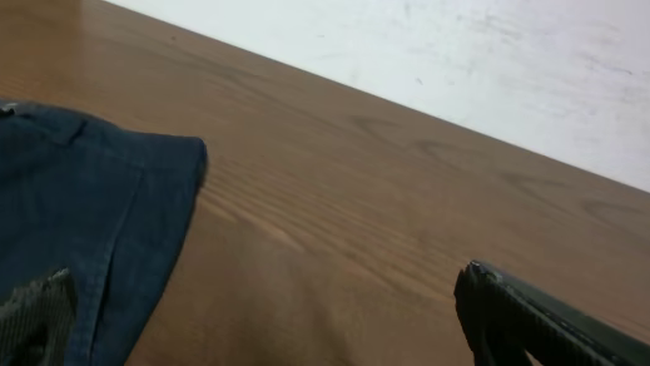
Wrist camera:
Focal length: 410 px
How far are you from the navy cloth at (23, 191)? Measure from the fingertips. In centimeters, please. Just the number.
Answer: 27.0
